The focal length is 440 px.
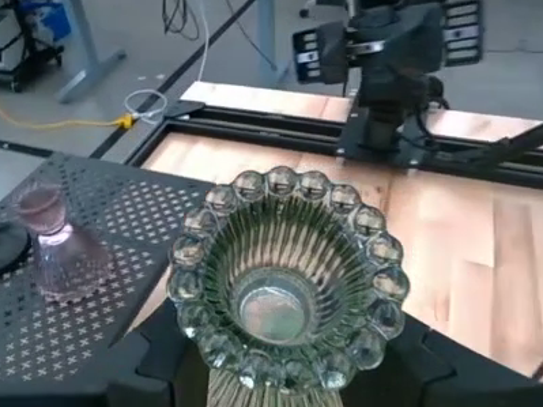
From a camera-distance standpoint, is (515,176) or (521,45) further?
(521,45)

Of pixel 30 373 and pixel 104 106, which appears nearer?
pixel 30 373

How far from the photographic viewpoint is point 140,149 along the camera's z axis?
73.3 cm

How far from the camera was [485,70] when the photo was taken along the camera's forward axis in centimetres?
275.2

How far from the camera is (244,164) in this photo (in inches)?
28.20

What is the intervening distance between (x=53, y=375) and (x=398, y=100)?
53.6 cm

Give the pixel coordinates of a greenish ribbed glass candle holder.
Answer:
(285, 297)

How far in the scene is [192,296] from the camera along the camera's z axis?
0.245ft

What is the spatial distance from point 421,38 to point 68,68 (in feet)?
10.03

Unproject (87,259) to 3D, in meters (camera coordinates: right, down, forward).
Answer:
(-0.159, 0.048, 0.366)

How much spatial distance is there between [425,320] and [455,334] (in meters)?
0.03

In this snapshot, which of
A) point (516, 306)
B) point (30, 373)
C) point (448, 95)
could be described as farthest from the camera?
point (448, 95)

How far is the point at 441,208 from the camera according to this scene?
62.9cm

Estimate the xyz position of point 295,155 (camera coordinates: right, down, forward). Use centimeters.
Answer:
(3.7, -7.7, 72.7)

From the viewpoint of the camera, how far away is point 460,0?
428mm

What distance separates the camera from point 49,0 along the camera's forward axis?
3.04 meters

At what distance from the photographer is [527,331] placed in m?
0.49

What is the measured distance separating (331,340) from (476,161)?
64.9 cm
